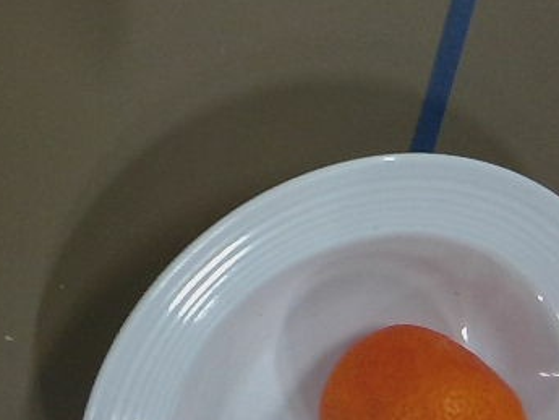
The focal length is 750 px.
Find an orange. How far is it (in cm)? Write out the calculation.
Location: (417, 412)
Edges: (321, 404), (520, 404)
Apparent size = 520 − 321 = 199 px
True size ≈ 6.7 cm
Distance = focal length × true size ÷ apparent size = 750 × 6.7 ÷ 199 = 25.3 cm
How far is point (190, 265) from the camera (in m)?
0.235
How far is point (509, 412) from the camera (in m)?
0.251
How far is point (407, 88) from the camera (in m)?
0.280
